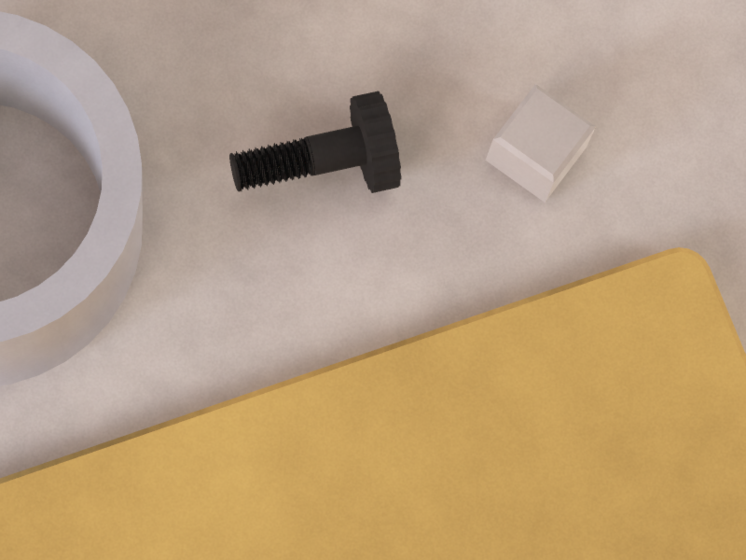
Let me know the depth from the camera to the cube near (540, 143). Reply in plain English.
Maybe 31.7 inches.
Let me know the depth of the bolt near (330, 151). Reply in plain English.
Maybe 31.5 inches.
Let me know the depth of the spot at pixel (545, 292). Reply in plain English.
Maybe 31.6 inches.
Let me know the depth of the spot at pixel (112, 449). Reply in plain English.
Maybe 30.7 inches.
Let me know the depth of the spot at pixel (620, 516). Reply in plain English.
Maybe 30.9 inches.
